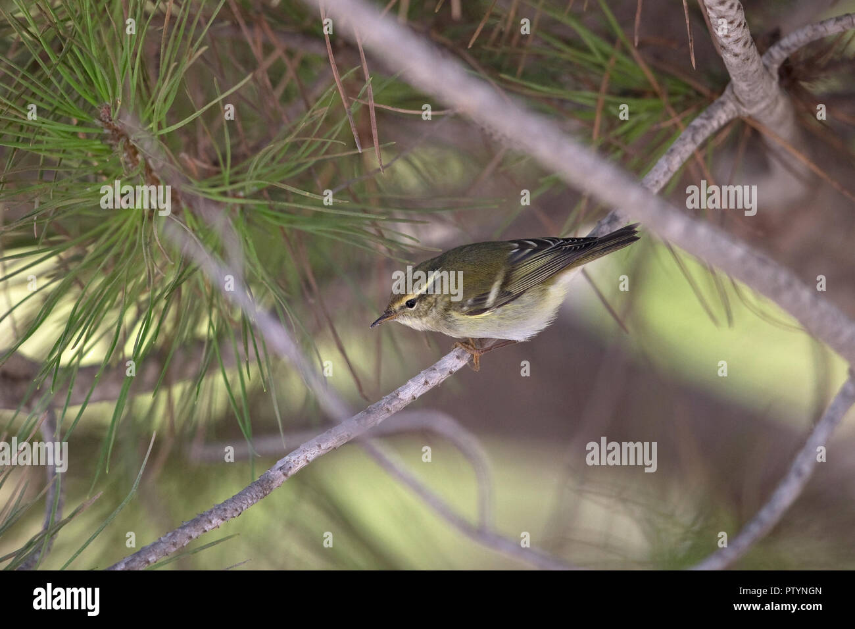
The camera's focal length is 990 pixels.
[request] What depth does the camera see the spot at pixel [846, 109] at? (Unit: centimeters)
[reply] 38.7 centimeters.
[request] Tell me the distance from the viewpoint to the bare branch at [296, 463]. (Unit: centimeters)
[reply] 30.0 centimeters.
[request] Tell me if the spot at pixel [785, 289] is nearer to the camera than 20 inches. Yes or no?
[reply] Yes.
